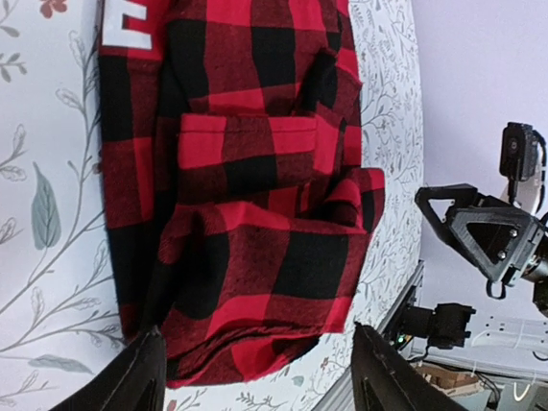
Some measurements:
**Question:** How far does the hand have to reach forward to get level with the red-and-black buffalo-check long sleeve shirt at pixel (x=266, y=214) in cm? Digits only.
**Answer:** 6.4

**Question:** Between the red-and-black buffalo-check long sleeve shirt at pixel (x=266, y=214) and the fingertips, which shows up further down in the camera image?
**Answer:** the fingertips

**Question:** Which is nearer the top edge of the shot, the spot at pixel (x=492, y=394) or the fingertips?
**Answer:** the fingertips

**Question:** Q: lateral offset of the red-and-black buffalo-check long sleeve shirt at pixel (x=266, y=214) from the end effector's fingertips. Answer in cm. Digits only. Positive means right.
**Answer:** 0.3

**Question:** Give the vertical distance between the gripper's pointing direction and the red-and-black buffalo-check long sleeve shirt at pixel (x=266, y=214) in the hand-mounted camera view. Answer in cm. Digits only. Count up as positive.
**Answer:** 0.8

